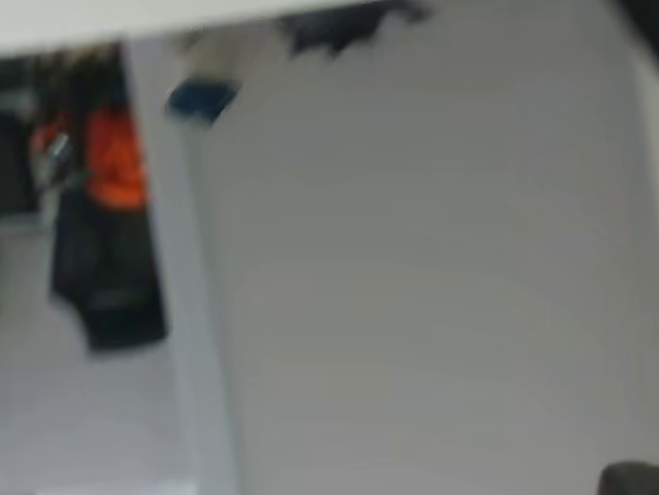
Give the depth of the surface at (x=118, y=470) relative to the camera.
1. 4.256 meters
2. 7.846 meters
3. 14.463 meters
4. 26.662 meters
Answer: 1
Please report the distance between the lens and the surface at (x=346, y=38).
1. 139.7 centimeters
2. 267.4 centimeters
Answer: 1
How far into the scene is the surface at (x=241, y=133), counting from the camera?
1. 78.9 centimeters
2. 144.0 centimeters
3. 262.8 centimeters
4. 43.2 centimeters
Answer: 2
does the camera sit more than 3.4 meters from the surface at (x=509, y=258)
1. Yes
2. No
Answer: 2
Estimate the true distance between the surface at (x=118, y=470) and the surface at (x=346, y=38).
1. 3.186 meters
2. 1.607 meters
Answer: 1
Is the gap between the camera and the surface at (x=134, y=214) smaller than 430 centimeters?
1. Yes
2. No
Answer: 1
